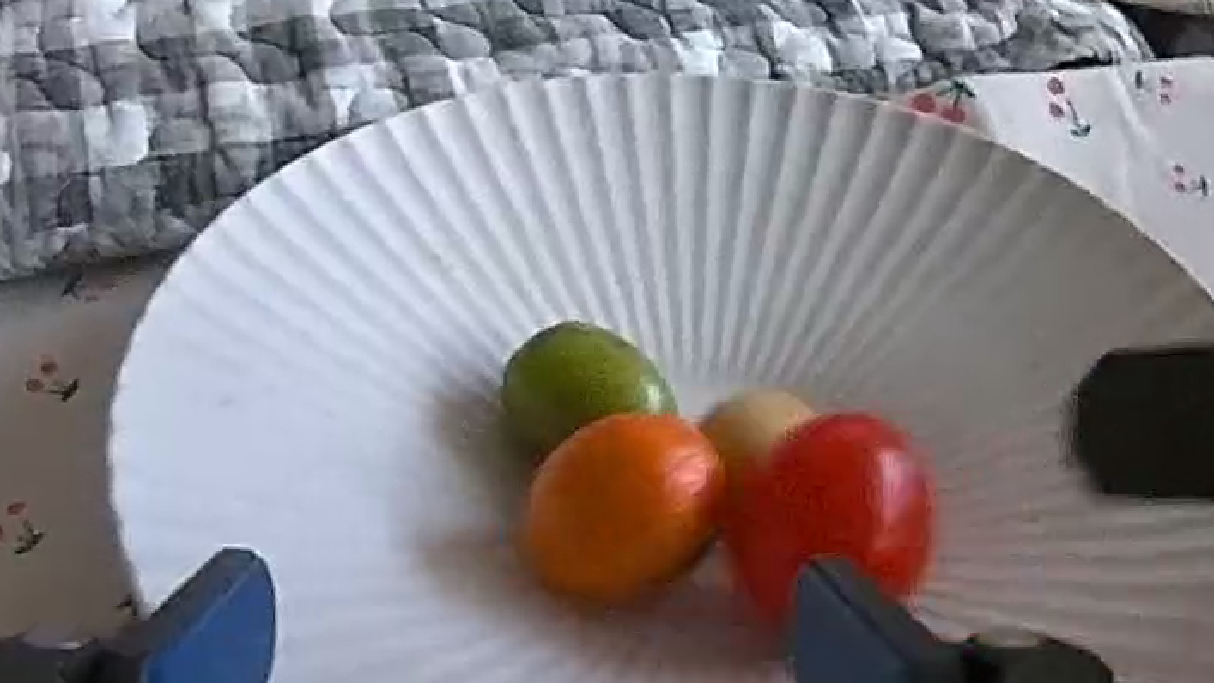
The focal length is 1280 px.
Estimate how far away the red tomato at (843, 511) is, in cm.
22.4
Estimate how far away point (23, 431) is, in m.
0.259
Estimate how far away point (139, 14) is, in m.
0.320
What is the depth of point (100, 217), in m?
0.298
